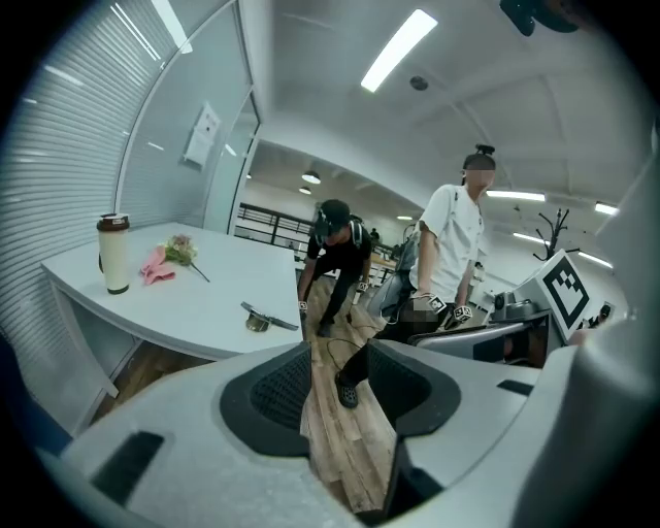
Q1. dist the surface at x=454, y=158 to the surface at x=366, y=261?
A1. approx. 378.4 cm

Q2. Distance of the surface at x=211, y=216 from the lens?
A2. approx. 149.7 cm

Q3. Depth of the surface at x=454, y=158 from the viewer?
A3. approx. 268.0 cm

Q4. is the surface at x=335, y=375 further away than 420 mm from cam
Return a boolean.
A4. true

